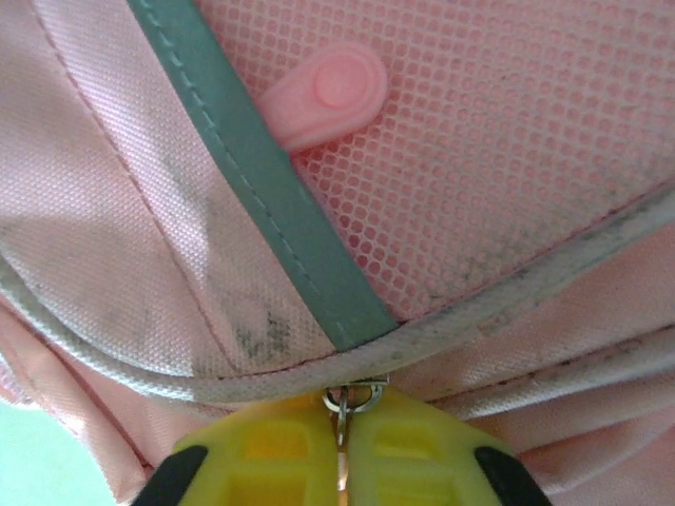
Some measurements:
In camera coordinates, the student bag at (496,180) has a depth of 6.3 centimeters.
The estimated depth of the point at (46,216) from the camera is 7.6 centimeters.
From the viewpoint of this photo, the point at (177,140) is 6.9 centimeters away.
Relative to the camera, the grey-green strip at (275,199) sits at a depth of 6.7 centimeters.
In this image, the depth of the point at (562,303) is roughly 7.2 centimeters.
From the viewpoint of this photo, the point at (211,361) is 7.4 centimeters away.
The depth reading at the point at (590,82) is 5.9 centimeters.
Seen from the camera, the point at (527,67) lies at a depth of 6.0 centimeters.
